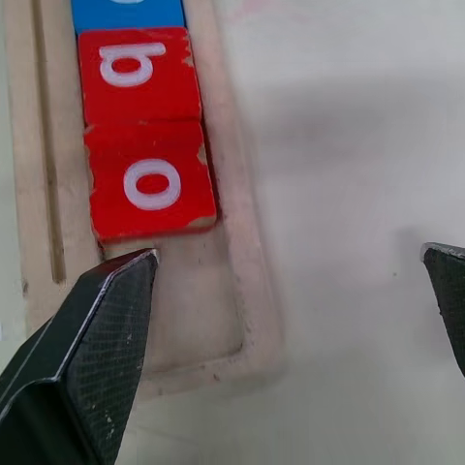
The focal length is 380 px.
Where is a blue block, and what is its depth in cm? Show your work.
Position in the image: (117, 16)
Edges: (74, 17), (183, 17)
Apparent span = 183 − 74 = 109 px
Real span ≈ 3.2 cm
Distance from the camera = focal length × real span ÷ apparent span = 380 × 3.2 ÷ 109 = 11.2 cm
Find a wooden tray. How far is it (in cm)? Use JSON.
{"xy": [214, 331], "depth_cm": 9.9}
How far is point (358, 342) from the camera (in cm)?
10.6
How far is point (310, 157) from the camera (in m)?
0.12
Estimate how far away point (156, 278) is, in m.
0.10
